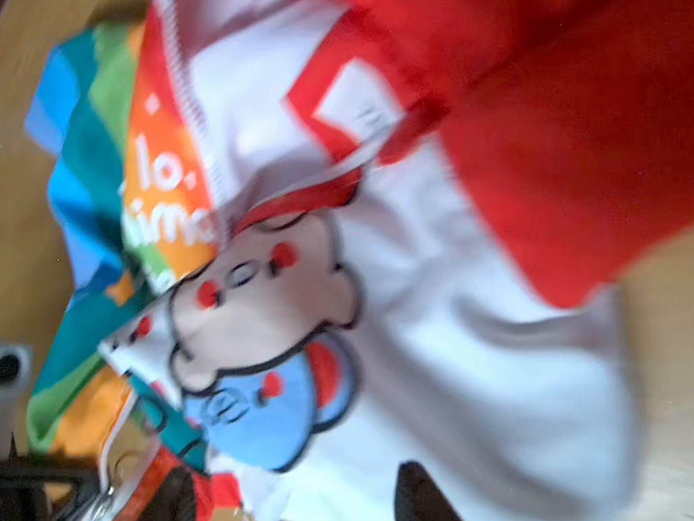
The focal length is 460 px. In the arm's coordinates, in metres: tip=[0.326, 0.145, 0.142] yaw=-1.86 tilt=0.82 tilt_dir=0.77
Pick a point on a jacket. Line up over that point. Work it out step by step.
Jacket: pixel (437, 320)
Spot straight below the gripper: (283, 489)
Gap right in the image ≈ -0.010 m, after correcting for the viewing angle (in raw pixels, the point is right of the landing spot)
Gap up in the image ≈ 0.010 m
Image right, in the arm's axes = (cos(yaw), sin(yaw)) = (cos(-1.86), sin(-1.86)) = (-0.285, -0.958)
Image up, in the arm's axes = (-sin(yaw), cos(yaw)) = (0.958, -0.285)
Move = gap right · image right + gap up · image up = -0.010 · (-0.285, -0.958) + 0.010 · (0.958, -0.285) = (0.012, 0.007) m
Goal = tip + move = (0.326, 0.145) + (0.012, 0.007) = (0.338, 0.152) m
Distance to move = √(0.012² + 0.007²) = 0.014 m
Lined up already (within 0.02 m)? 0.014 < 0.02, so yes
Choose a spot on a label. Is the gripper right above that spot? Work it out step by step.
Label: pixel (362, 110)
Spot straight below the gripper: (283, 489)
Gap right in the image ≈ -0.054 m, after correcting for the viewing angle (in raw pixels, the point is right of the landing spot)
Gap up in the image ≈ 0.087 m
Image right, in the arm's axes = (cos(yaw), sin(yaw)) = (cos(-1.86), sin(-1.86)) = (-0.285, -0.958)
Image up, in the arm's axes = (-sin(yaw), cos(yaw)) = (0.958, -0.285)
Move = gap right · image right + gap up · image up = -0.054 · (-0.285, -0.958) + 0.087 · (0.958, -0.285) = (0.099, 0.027) m
Goal = tip + move = (0.326, 0.145) + (0.099, 0.027) = (0.425, 0.172) m
Distance to move = √(0.099² + 0.027²) = 0.103 m
Lined up (within 0.02 m)? 0.103 ≥ 0.02, so no
